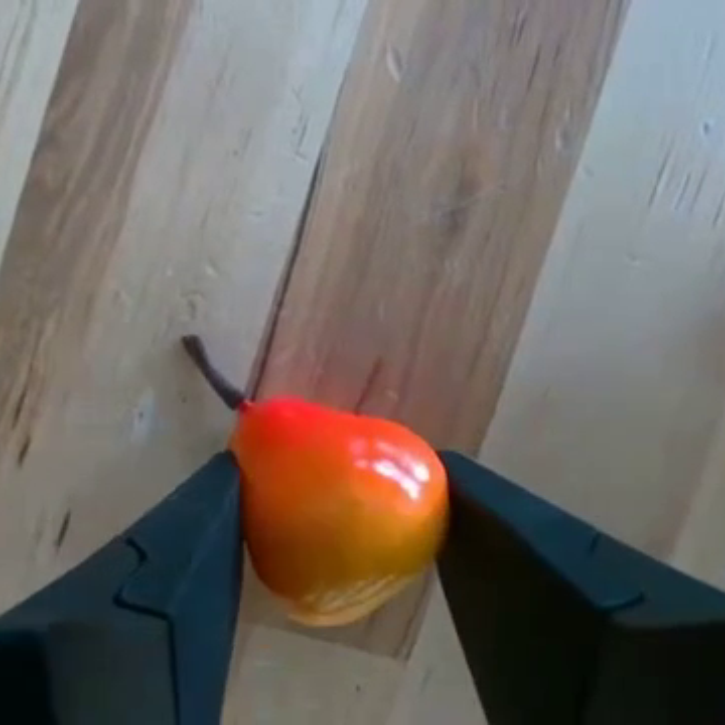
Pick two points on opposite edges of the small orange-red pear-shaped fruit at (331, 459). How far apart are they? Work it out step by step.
Actual size ≈ 2.7 cm
Edge pixels: (240, 488), (415, 434)
Size in the image = √((415 − 240)² + (488 − 434)²) = 183 px
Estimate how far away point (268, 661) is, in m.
0.116
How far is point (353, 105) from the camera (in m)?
0.109
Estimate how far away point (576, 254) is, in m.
0.116
